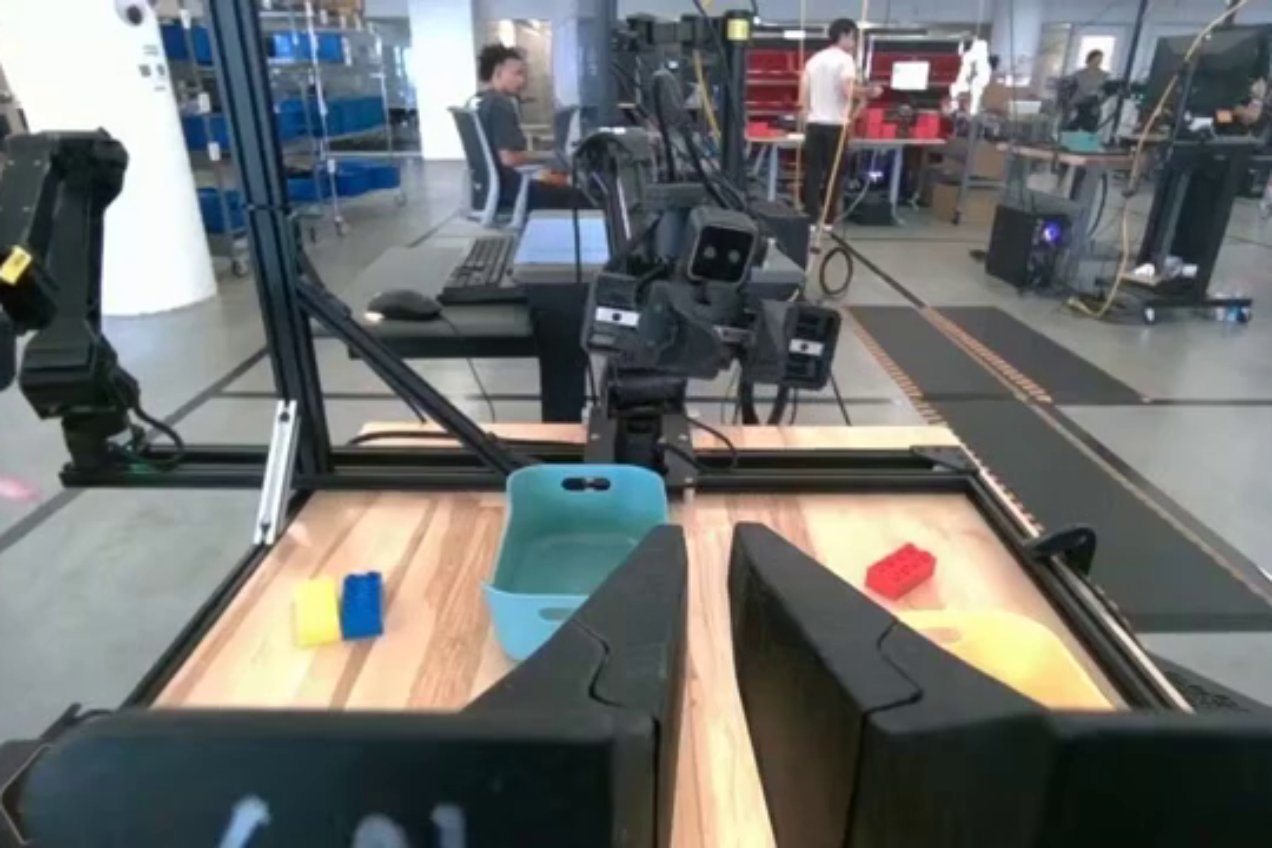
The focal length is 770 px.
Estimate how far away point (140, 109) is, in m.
3.600
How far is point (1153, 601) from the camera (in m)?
2.011
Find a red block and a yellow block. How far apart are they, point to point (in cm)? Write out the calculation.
Red block: pixel (905, 566), depth ≈ 69.7 cm
Yellow block: pixel (321, 590), depth ≈ 64.6 cm
Offset across the image ≈ 51.4 cm
Depth offset = 69.7 − 64.6 = 5.1 cm
Straight-line distance = √(offset across the image² + depth offset²) = √(51.4² + 5.1²) = 51.7 cm
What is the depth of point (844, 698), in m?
0.064
